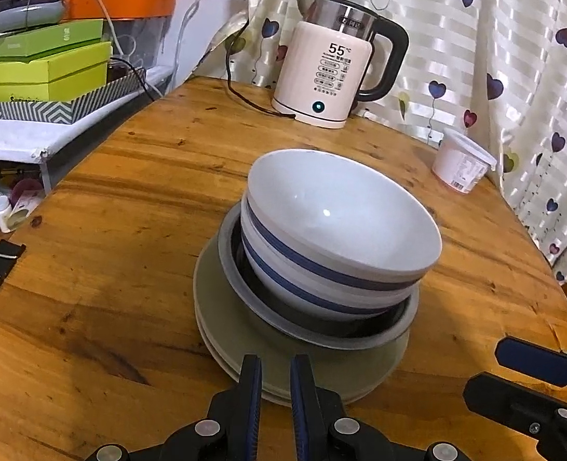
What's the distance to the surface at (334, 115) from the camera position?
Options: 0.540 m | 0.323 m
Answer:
0.540 m
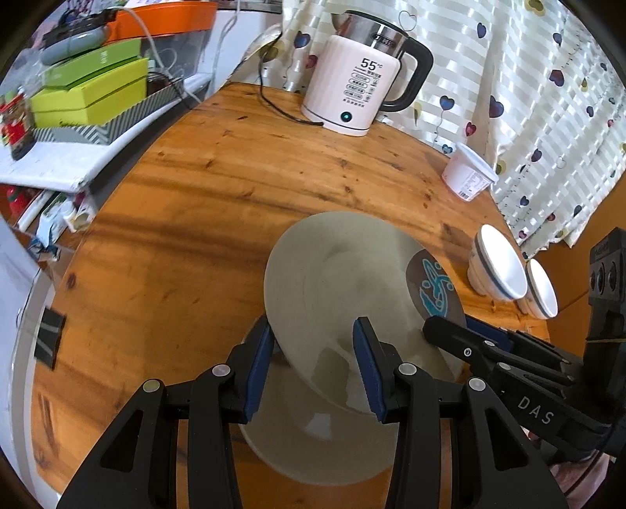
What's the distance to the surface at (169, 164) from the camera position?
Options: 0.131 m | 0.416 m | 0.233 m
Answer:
0.233 m
